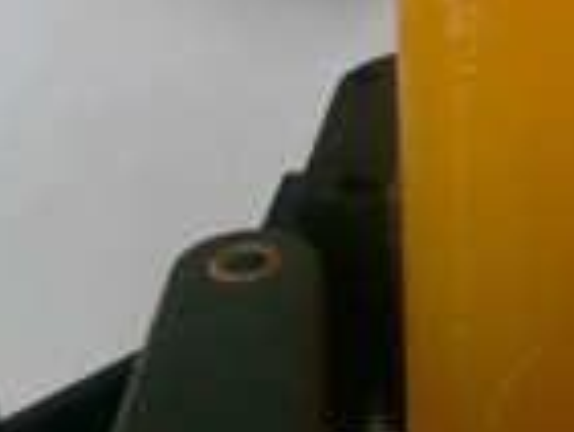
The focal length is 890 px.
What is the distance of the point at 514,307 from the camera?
0.233 ft

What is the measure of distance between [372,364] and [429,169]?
23 millimetres

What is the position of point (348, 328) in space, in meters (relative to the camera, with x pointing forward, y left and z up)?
(0.086, -0.006, -0.011)

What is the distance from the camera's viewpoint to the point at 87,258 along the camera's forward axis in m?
0.240

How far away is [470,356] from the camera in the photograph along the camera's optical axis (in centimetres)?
7.3

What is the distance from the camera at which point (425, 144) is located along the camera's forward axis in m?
0.073

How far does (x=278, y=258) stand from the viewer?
0.080 metres

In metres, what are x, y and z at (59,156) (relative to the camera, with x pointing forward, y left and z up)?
(0.244, 0.056, 0.016)

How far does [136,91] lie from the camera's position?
23.9 centimetres

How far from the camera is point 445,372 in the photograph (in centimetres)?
7.4

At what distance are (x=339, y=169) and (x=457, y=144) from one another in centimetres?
2.0

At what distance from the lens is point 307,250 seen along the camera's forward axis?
0.267 feet

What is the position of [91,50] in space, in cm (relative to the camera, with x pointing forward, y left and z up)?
(24.3, 4.9, 4.3)

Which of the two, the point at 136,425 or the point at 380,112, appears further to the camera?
the point at 380,112

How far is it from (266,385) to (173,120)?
0.176 m

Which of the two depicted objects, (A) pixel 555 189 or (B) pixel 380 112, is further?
(B) pixel 380 112

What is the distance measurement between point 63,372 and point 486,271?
186 millimetres

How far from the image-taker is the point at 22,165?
0.809 ft
